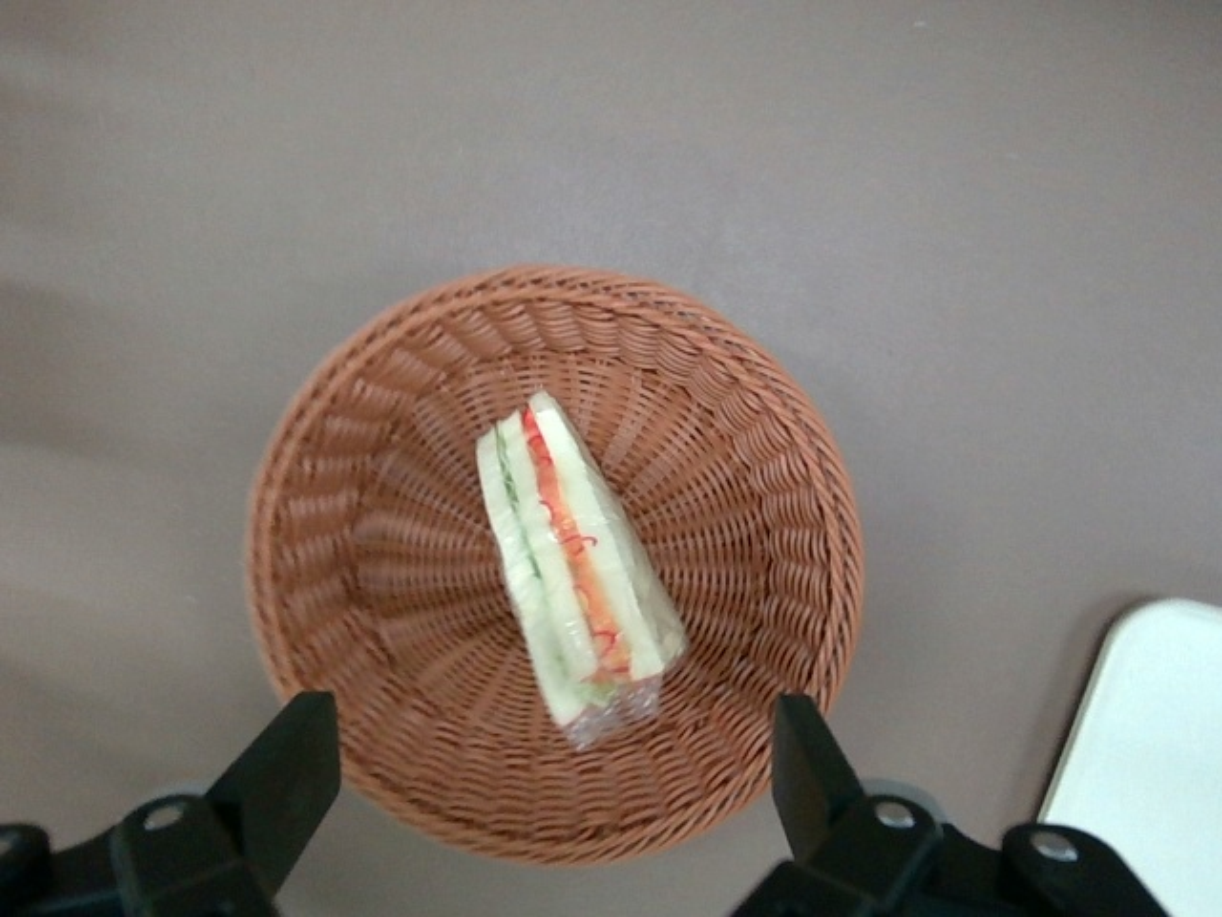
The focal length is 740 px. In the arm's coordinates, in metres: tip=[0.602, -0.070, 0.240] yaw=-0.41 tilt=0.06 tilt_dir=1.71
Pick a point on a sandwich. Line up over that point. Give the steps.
Sandwich: pixel (573, 574)
Spot straight below the gripper: (594, 559)
Offset right in the picture ≈ -0.008 m
Offset up in the picture ≈ -0.006 m
Picture right, in the arm's axes = (cos(yaw), sin(yaw)) = (cos(-0.41), sin(-0.41)) = (0.917, -0.399)
Picture up, in the arm's axes = (-sin(yaw), cos(yaw)) = (0.399, 0.917)
Move = offset right × picture right + offset up × picture up = -0.008 × (0.917, -0.399) + (-0.006) × (0.399, 0.917) = (-0.010, -0.002) m
New position = tip + move = (0.602, -0.070) + (-0.010, -0.002) = (0.592, -0.072) m
Length of the move = √((-0.010)² + (-0.002)²) = 0.010 m
Already lined up (within 0.02 m)? 0.010 < 0.02, so yes
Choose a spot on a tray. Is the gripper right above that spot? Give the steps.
Tray: pixel (1156, 763)
Spot straight below the gripper: (594, 559)
Offset right in the picture ≈ 0.304 m
Offset up in the picture ≈ -0.140 m
Picture right, in the arm's axes = (cos(yaw), sin(yaw)) = (cos(-0.41), sin(-0.41)) = (0.917, -0.399)
Picture up, in the arm's axes = (-sin(yaw), cos(yaw)) = (0.399, 0.917)
Move = offset right × picture right + offset up × picture up = 0.304 × (0.917, -0.399) + (-0.140) × (0.399, 0.917) = (0.223, -0.250) m
New position = tip + move = (0.602, -0.070) + (0.223, -0.250) = (0.825, -0.320) m
Length of the move = √(0.223² + (-0.250)²) = 0.335 m
Lined up (within 0.02 m)? 0.335 ≥ 0.02, so no
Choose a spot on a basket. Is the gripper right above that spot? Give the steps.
Basket: pixel (382, 342)
Spot straight below the gripper: (594, 559)
Offset right in the picture ≈ -0.096 m
Offset up in the picture ≈ 0.089 m
Picture right, in the arm's axes = (cos(yaw), sin(yaw)) = (cos(-0.41), sin(-0.41)) = (0.917, -0.399)
Picture up, in the arm's axes = (-sin(yaw), cos(yaw)) = (0.399, 0.917)
Move = offset right × picture right + offset up × picture up = -0.096 × (0.917, -0.399) + 0.089 × (0.399, 0.917) = (-0.053, 0.120) m
New position = tip + move = (0.602, -0.070) + (-0.053, 0.120) = (0.549, 0.050) m
Length of the move = √((-0.053)² + 0.120²) = 0.131 m
Lined up (within 0.02 m)? 0.131 ≥ 0.02, so no
